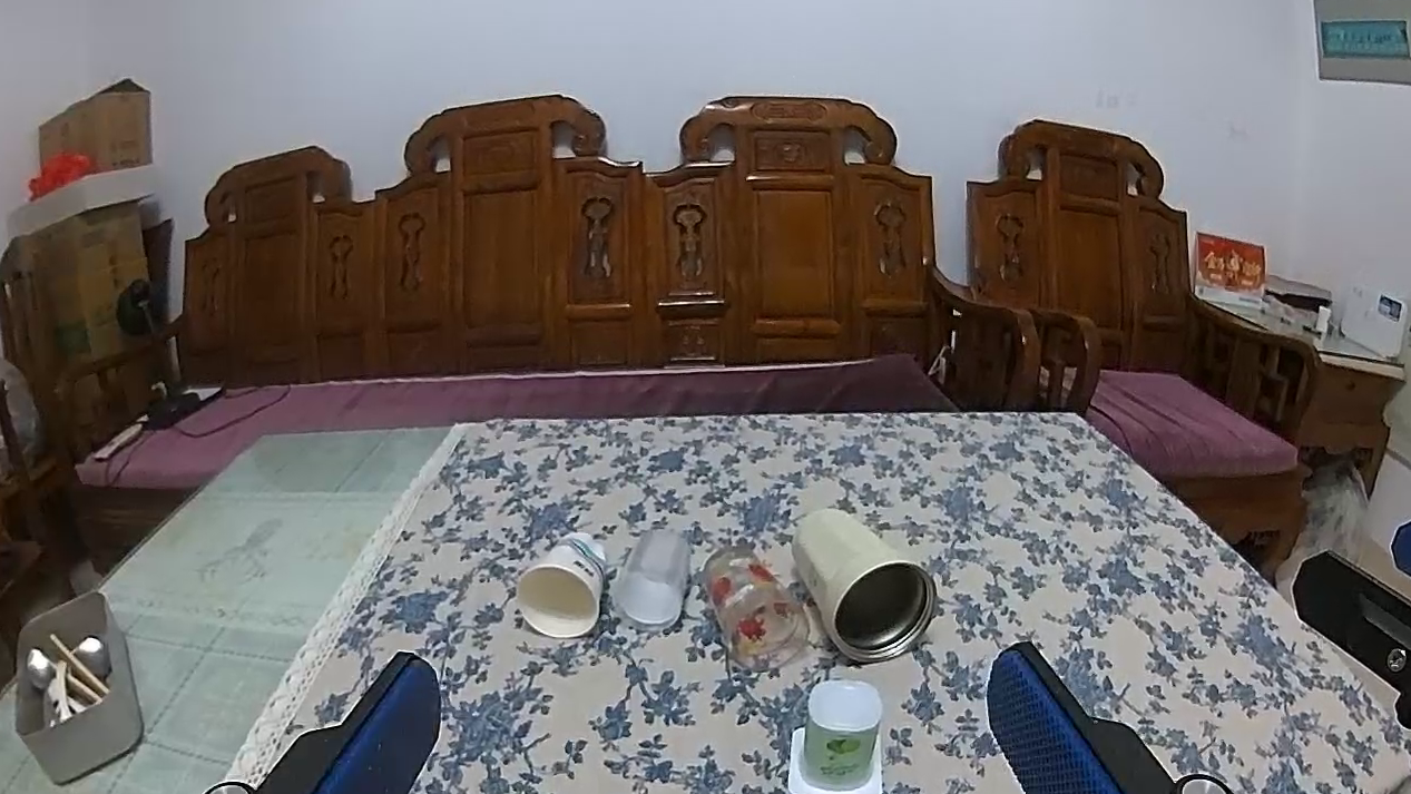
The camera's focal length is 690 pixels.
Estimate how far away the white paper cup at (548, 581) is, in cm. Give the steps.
Real size ≈ 7.2 cm
Edge pixels: (519, 575), (602, 594)
Apparent size = √((602 − 519)² + (594 − 575)²) = 85 px
Depth = focal length × real size ÷ apparent size = 690 × 7.2 ÷ 85 = 58.4 cm
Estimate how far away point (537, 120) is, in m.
1.498
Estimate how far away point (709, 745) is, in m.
0.454
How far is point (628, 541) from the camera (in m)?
0.702
